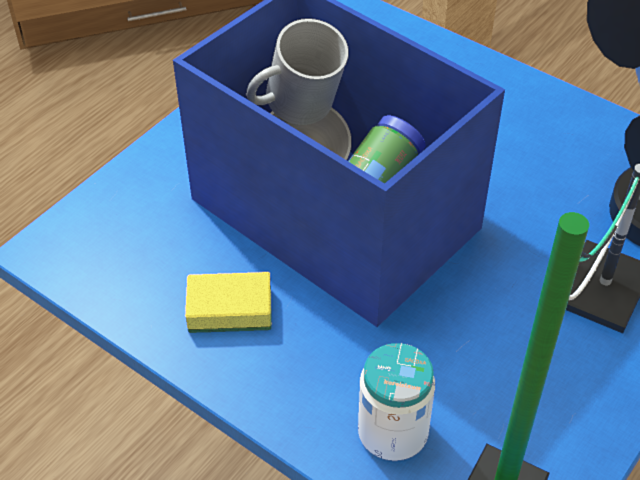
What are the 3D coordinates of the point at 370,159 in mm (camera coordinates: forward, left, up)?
(1159, -56, 89)

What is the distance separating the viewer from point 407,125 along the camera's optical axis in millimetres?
1172

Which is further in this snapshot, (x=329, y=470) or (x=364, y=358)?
(x=364, y=358)

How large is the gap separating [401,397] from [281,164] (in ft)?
0.946

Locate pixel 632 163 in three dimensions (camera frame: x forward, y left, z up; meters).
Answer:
(1.213, -0.360, 0.088)

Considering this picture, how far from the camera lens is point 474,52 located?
1.503m

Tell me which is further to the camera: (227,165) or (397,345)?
(227,165)

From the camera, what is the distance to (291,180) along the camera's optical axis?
1.124 m

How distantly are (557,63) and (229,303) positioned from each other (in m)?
1.882

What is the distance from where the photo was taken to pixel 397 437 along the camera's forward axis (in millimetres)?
1030

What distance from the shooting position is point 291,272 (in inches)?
48.61

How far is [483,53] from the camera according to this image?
4.925 feet

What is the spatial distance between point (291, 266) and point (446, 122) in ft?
0.805

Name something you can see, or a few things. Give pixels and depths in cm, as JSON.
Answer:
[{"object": "sponge", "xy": [228, 302], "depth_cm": 116.6}, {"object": "mug", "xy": [309, 58], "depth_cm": 124.7}]

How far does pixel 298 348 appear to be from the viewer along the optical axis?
1163 millimetres

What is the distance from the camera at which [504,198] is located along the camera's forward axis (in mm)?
1313

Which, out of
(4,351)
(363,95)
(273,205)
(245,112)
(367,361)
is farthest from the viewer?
(4,351)

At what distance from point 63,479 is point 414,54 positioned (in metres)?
1.215
